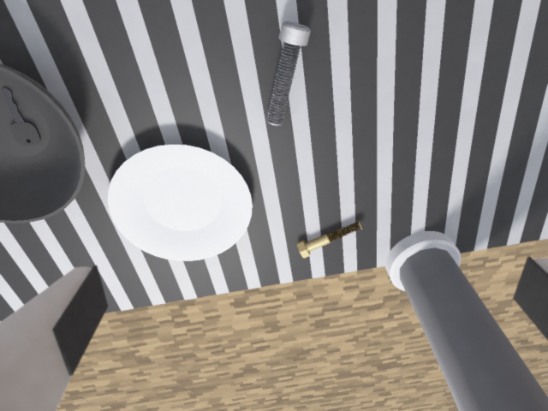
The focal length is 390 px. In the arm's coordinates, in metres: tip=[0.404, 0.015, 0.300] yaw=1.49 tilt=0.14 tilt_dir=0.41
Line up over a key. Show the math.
Key: at (20, 125)
Spot straight below the gripper: (255, 31)
Gap right in the image ≈ -0.218 m
Gap up in the image ≈ -0.073 m
Image right, in the arm's axes = (cos(yaw), sin(yaw)) = (cos(1.49), sin(1.49)) = (0.081, 0.997)
Image up, in the arm's axes = (-sin(yaw), cos(yaw)) = (-0.997, 0.081)
Move = gap right × image right + gap up × image up = -0.218 × (0.081, 0.997) + (-0.073) × (-0.997, 0.081) = (0.055, -0.223) m
Goal = tip + move = (0.404, 0.015) + (0.055, -0.223) = (0.459, -0.208) m
Length of the move = √(0.055² + (-0.223)²) = 0.230 m
Lined up before moving (within 0.02 m)? 0.230 ≥ 0.02, so no
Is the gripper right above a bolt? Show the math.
Bolt: at (286, 68)
Spot straight below the gripper: (255, 31)
Gap right in the image ≈ 0.025 m
Gap up in the image ≈ -0.027 m
Image right, in the arm's axes = (cos(yaw), sin(yaw)) = (cos(1.49), sin(1.49)) = (0.081, 0.997)
Image up, in the arm's axes = (-sin(yaw), cos(yaw)) = (-0.997, 0.081)
Move = gap right × image right + gap up × image up = 0.025 × (0.081, 0.997) + (-0.027) × (-0.997, 0.081) = (0.029, 0.023) m
Goal = tip + move = (0.404, 0.015) + (0.029, 0.023) = (0.433, 0.038) m
Length of the move = √(0.029² + 0.023²) = 0.037 m
Lined up (within 0.02 m)? 0.037 ≥ 0.02, so no
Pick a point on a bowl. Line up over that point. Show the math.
Bowl: at (43, 163)
Spot straight below the gripper: (255, 31)
Gap right in the image ≈ -0.213 m
Gap up in the image ≈ -0.114 m
Image right, in the arm's axes = (cos(yaw), sin(yaw)) = (cos(1.49), sin(1.49)) = (0.081, 0.997)
Image up, in the arm's axes = (-sin(yaw), cos(yaw)) = (-0.997, 0.081)
Move = gap right × image right + gap up × image up = -0.213 × (0.081, 0.997) + (-0.114) × (-0.997, 0.081) = (0.096, -0.222) m
Goal = tip + move = (0.404, 0.015) + (0.096, -0.222) = (0.500, -0.207) m
Length of the move = √(0.096² + (-0.222)²) = 0.242 m
Lined up before moving (within 0.02 m)? 0.242 ≥ 0.02, so no
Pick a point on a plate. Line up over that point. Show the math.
Plate: at (180, 202)
Spot straight below the gripper: (255, 31)
Gap right in the image ≈ -0.088 m
Gap up in the image ≈ -0.169 m
Image right, in the arm's axes = (cos(yaw), sin(yaw)) = (cos(1.49), sin(1.49)) = (0.081, 0.997)
Image up, in the arm's axes = (-sin(yaw), cos(yaw)) = (-0.997, 0.081)
Move = gap right × image right + gap up × image up = -0.088 × (0.081, 0.997) + (-0.169) × (-0.997, 0.081) = (0.161, -0.101) m
Goal = tip + move = (0.404, 0.015) + (0.161, -0.101) = (0.565, -0.086) m
Length of the move = √(0.161² + (-0.101)²) = 0.190 m
Lined up before moving (within 0.02 m)? 0.190 ≥ 0.02, so no
